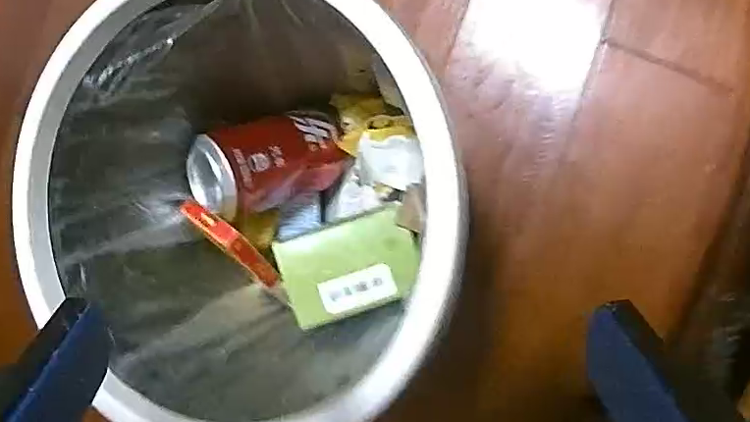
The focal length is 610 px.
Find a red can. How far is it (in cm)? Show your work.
Position in the image: (271, 161)
Edges: (255, 121), (279, 205)
Span in the image = √((279 − 255)² + (205 − 121)²) = 87 px
True span ≈ 6.0 cm
Distance = focal length × true span ÷ span in the image = 610 × 6.0 ÷ 87 = 42.1 cm
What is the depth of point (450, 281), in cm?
22.7
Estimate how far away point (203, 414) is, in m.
0.278
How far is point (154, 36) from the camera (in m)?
0.321
